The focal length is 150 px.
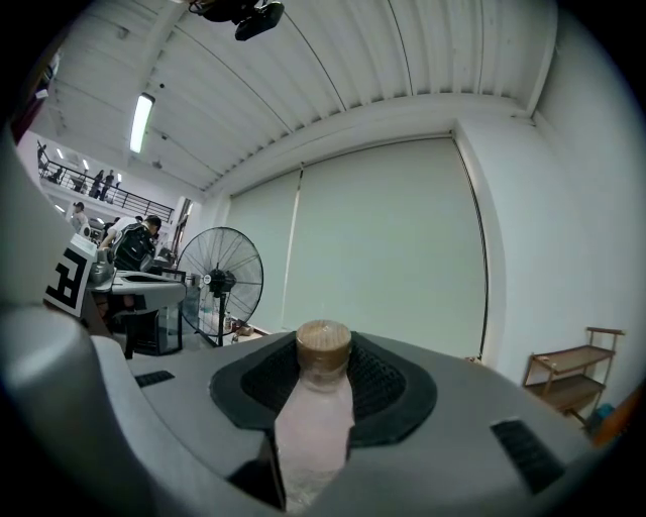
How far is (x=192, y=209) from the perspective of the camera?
3560 millimetres

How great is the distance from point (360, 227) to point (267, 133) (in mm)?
1831

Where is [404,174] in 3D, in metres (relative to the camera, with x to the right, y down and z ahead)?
(0.738, -0.765, 1.213)

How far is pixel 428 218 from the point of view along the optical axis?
41.56 inches

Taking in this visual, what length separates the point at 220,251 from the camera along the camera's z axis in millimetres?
985

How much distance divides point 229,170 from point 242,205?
81.7cm

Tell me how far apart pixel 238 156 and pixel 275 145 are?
2.512 feet

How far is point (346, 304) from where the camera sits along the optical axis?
4.007 ft

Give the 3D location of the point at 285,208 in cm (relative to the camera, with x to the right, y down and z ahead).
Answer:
(-49.1, -60.2, 181.7)

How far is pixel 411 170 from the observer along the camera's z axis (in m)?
1.188

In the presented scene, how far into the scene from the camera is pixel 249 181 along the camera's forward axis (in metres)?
2.269

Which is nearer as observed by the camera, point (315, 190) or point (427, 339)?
point (427, 339)

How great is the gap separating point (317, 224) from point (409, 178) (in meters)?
0.988

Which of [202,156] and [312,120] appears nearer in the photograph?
[312,120]

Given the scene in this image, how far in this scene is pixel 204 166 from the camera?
2.158 m

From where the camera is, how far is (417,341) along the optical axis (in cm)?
91.3

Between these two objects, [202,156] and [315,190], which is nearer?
[315,190]

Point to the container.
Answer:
(315, 414)
